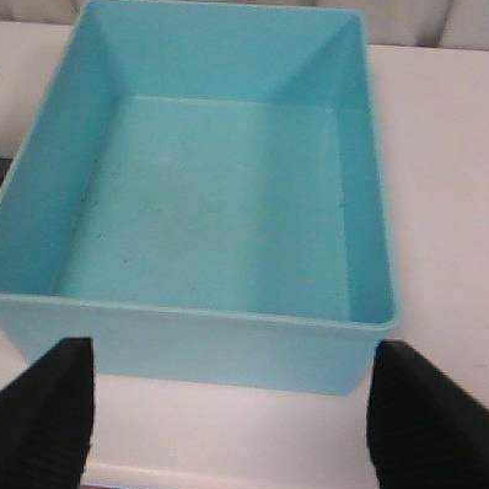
Q1. Tell me the width of the box @ (186, 219) in the real world. (in inches) Reply in plain English.
A1. Side to side, the width of the box @ (186, 219) is about 9.3 inches.

Q2. What distance is the box @ (186, 219) from the camera at in inches? Reply in plain English.
A2. Seen from the camera, the box @ (186, 219) lies at a depth of 19.3 inches.

